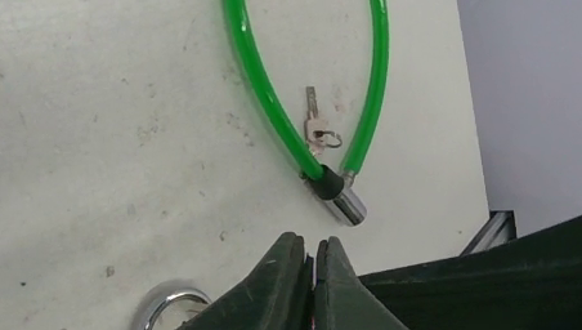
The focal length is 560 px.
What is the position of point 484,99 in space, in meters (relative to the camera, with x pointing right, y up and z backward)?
(0.243, 0.081, -0.684)

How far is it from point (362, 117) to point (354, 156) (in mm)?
40

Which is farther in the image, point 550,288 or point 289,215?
point 289,215

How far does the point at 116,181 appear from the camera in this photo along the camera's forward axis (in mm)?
295

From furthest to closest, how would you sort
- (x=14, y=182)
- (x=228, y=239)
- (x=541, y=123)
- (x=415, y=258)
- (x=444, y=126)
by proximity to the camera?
(x=541, y=123) → (x=444, y=126) → (x=415, y=258) → (x=228, y=239) → (x=14, y=182)

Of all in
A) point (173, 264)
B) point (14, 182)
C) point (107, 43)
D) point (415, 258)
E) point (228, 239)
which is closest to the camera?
point (14, 182)

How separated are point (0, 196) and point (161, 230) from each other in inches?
3.42

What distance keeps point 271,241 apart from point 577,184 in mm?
450

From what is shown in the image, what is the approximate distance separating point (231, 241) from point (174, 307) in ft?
0.181

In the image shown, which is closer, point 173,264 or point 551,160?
point 173,264

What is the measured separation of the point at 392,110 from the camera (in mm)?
504

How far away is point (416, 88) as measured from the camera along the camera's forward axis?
53.8 cm

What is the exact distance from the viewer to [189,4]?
13.08 inches

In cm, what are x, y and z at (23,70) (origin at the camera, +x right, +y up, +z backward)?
(-12.0, 4.2, -26.1)

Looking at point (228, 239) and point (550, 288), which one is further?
point (228, 239)

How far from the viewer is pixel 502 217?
71.2cm

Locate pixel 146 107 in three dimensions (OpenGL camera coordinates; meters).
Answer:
(-0.078, 0.031, -0.309)

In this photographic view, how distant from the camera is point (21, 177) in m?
0.259

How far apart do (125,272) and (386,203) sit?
263mm

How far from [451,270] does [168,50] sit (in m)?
0.224

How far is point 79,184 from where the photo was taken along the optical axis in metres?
0.280

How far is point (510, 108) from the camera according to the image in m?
0.669

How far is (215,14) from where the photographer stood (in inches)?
13.66
